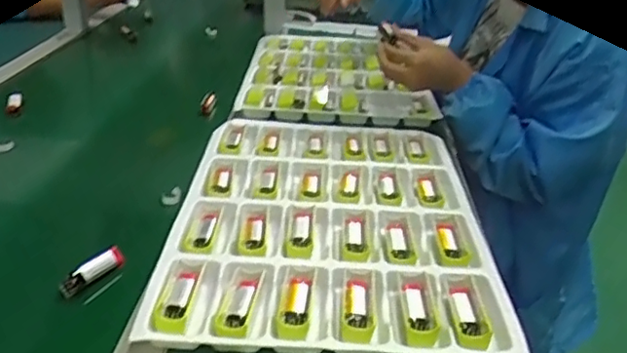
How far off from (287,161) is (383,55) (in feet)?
0.926

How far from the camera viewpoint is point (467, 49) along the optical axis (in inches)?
39.55

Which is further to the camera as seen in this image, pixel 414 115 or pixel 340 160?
pixel 414 115

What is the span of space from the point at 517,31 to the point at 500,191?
0.246 metres

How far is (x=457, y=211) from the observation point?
0.661m

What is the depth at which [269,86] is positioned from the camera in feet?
3.174

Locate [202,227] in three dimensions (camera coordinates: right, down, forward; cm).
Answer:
(-11.1, 5.1, 61.4)

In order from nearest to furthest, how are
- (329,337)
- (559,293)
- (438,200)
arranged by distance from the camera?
(329,337) → (438,200) → (559,293)

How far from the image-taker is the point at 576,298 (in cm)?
112.9

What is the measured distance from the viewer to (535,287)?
107.5cm

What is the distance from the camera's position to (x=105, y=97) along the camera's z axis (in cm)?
127.6

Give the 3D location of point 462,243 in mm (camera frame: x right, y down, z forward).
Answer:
(146, 65, 603)

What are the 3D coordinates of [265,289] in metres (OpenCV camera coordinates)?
(-0.043, 0.099, 0.543)

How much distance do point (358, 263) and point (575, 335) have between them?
0.844 meters

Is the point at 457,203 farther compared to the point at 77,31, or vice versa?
the point at 77,31

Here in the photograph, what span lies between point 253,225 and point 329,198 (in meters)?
0.099

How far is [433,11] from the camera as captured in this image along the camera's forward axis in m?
1.023

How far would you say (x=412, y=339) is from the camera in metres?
0.490

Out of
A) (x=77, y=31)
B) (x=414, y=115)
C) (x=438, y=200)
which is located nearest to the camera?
(x=438, y=200)

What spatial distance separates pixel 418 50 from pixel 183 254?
18.23 inches

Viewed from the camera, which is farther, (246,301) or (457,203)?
(457,203)

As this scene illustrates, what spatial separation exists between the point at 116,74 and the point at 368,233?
86.9 centimetres

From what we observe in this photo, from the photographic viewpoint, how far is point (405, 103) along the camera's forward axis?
0.940 metres
